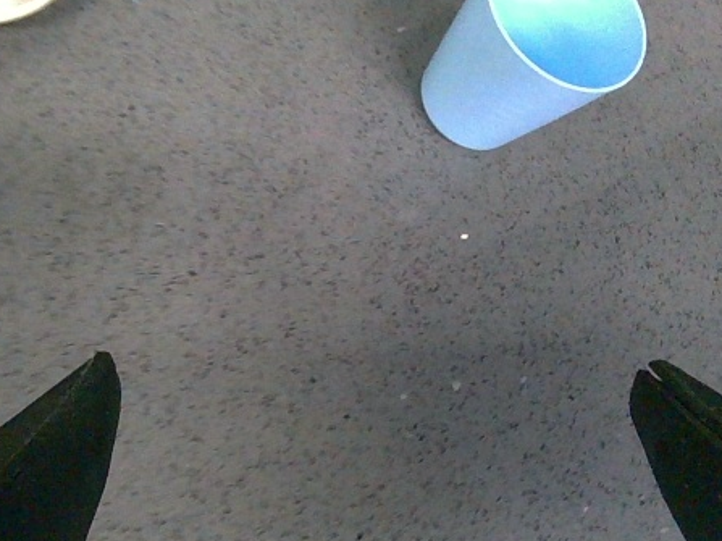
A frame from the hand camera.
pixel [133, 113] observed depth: 27.2 centimetres
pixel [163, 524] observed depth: 23.5 centimetres
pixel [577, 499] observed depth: 30.0 centimetres
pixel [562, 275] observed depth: 33.3 centimetres
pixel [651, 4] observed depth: 41.8 centimetres
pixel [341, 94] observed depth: 31.5 centimetres
